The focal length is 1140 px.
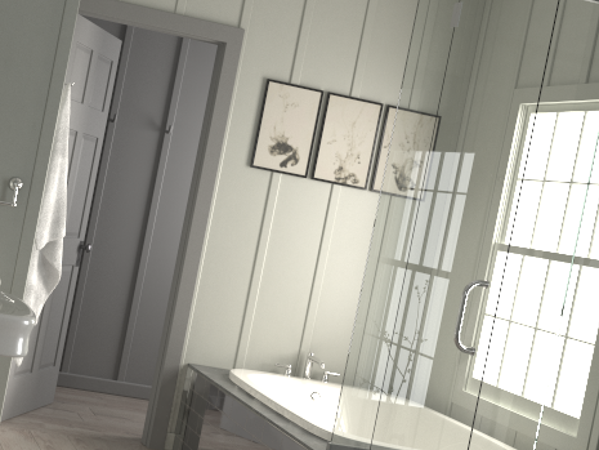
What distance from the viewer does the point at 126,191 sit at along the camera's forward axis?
23.0 feet

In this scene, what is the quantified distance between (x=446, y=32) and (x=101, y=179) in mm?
3332

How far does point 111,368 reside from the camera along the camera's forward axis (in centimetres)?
707

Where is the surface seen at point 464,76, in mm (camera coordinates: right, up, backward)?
(533, 491, -3938)

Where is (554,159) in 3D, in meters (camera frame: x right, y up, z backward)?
(0.70, 0.19, -3.39)

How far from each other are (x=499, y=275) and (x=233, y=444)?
6.44ft

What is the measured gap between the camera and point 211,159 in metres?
5.82

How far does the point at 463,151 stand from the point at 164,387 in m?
2.54

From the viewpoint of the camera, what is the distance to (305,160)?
19.8ft

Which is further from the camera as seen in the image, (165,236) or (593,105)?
(165,236)

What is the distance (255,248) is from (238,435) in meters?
1.21

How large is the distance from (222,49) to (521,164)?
262 centimetres

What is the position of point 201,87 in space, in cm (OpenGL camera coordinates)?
(-61, 86, -715)

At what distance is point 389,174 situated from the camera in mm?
4304

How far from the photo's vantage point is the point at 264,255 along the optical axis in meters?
5.98

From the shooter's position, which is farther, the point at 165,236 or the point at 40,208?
the point at 165,236

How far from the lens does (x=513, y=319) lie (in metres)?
3.43

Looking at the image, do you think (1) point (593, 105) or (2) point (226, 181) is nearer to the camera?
(1) point (593, 105)

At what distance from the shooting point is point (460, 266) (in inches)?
147

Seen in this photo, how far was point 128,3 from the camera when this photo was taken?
560 cm

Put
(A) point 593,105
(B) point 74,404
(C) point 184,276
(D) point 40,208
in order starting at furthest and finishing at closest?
(B) point 74,404
(C) point 184,276
(D) point 40,208
(A) point 593,105

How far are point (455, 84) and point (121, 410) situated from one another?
3439 mm

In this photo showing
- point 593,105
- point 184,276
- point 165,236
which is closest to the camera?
point 593,105
